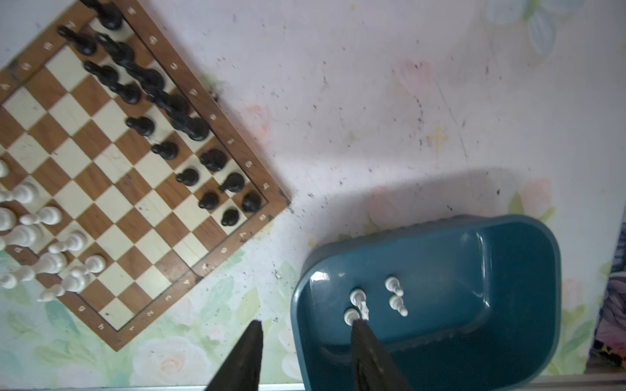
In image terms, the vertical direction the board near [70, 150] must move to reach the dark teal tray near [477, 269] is down.
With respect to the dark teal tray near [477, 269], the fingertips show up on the left side of the frame.
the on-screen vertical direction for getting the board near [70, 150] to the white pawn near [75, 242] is down
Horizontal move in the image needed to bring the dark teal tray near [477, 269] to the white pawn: left.
